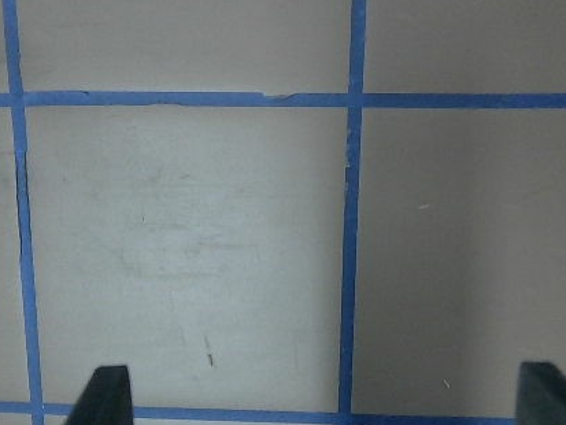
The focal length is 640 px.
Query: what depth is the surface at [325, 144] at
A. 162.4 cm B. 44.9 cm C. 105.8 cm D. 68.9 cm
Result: B. 44.9 cm
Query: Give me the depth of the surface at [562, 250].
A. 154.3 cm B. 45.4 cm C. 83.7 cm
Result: B. 45.4 cm
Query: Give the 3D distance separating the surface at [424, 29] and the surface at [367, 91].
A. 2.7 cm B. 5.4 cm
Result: B. 5.4 cm
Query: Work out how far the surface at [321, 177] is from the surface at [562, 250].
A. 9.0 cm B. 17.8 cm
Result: B. 17.8 cm
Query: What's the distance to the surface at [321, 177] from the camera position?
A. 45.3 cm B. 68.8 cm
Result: A. 45.3 cm
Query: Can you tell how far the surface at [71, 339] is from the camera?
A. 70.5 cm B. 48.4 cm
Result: B. 48.4 cm
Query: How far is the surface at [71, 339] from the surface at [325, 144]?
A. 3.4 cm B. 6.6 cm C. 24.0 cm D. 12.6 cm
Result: C. 24.0 cm
